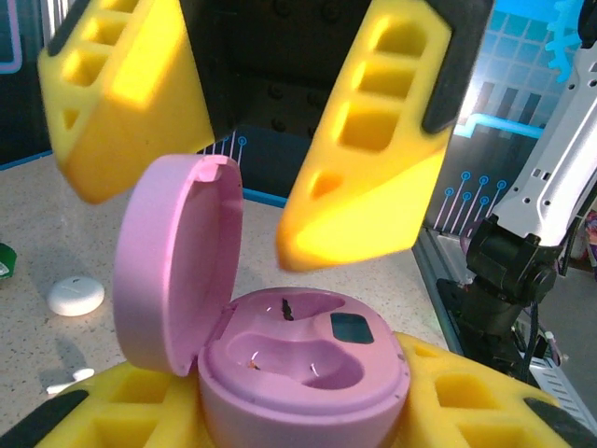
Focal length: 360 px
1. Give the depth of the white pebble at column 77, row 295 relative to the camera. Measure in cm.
35.0 centimetres.
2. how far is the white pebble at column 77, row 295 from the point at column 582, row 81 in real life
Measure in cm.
Estimated: 52.3 centimetres.
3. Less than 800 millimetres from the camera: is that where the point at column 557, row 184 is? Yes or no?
Yes
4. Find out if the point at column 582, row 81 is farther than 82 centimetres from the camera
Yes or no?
No
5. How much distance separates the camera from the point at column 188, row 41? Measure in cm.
Its depth is about 10.9 centimetres.
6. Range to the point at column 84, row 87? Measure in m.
Estimated at 0.087 metres.
